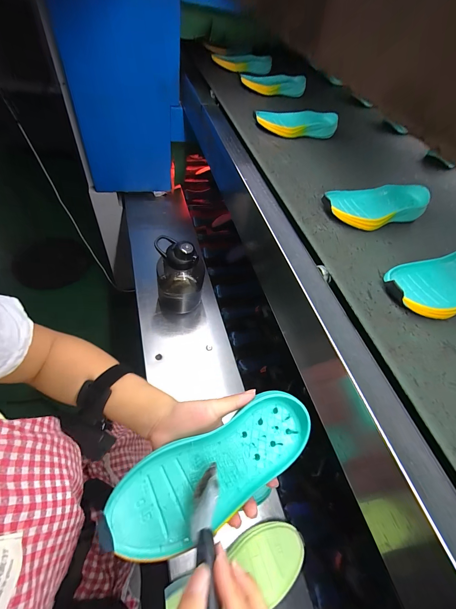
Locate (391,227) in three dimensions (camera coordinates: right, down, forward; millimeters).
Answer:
(298, -139, 472)

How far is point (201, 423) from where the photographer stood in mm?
284

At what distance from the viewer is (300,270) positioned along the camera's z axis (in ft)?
1.17

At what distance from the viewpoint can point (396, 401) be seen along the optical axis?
0.867 feet

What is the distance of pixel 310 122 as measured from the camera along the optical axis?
0.61 metres

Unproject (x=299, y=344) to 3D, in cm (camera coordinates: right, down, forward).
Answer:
(21.5, 12.2, 78.4)

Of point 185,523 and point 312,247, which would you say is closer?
point 185,523

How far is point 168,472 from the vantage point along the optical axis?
263mm

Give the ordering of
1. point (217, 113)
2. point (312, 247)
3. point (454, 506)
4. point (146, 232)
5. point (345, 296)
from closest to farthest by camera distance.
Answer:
1. point (454, 506)
2. point (345, 296)
3. point (312, 247)
4. point (217, 113)
5. point (146, 232)

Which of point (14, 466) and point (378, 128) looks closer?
point (14, 466)

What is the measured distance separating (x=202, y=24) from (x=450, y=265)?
85.6 centimetres

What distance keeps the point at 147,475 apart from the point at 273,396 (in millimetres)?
151

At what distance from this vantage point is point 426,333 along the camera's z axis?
334 mm

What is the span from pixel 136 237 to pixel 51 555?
0.91 m

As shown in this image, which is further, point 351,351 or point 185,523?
point 351,351

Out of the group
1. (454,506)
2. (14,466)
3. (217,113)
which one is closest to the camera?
(14,466)

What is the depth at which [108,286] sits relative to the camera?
1482mm

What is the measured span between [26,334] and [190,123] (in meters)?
0.96

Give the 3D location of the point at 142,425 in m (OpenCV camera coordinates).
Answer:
(-0.096, 0.136, 0.291)

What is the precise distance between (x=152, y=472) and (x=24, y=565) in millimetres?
104

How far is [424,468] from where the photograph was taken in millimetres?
234

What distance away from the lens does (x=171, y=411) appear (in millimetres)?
291

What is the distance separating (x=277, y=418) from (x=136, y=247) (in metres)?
0.83
